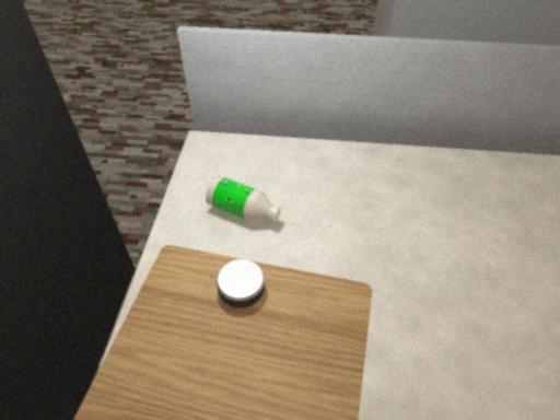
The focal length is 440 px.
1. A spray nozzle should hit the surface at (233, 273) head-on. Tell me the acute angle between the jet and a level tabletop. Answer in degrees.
90°
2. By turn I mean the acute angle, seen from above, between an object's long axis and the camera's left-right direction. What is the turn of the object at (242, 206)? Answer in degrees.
27°
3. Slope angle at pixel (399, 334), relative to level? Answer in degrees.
0°
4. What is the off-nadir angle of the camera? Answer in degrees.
42°
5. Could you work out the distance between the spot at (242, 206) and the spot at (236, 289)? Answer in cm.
17.9 cm
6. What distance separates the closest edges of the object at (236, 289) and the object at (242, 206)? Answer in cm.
9.8 cm
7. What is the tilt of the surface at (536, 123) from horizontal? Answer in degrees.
90°
